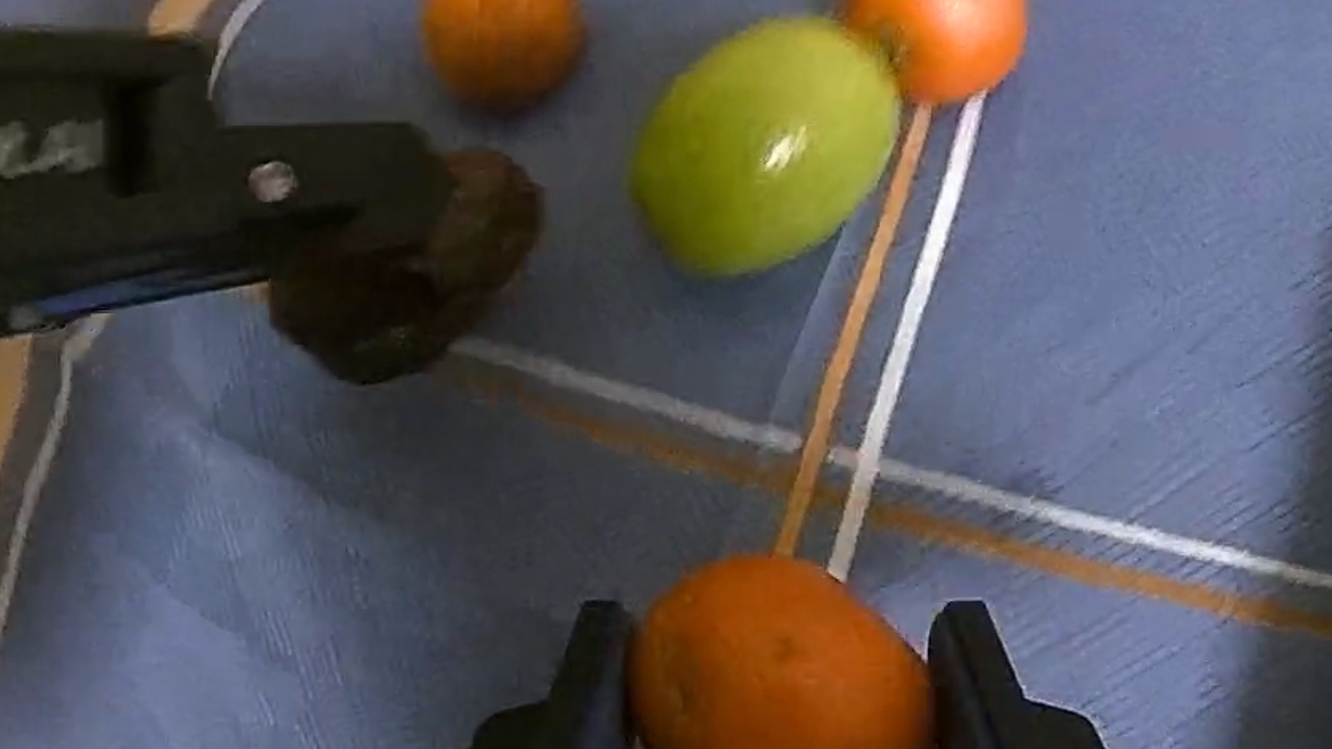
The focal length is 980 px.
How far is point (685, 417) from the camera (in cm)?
17.3
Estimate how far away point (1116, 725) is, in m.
0.14
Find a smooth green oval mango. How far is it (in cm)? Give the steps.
Position in the image: (764, 143)
Edge pixels: (650, 223), (885, 66)
Span in pixels = √((885 - 650)² + (223 - 66)²) = 283 px
Actual span ≈ 4.8 cm
Depth = focal length × actual span / span in pixels = 980 × 4.8 / 283 = 16.6 cm
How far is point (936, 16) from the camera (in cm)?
16.4
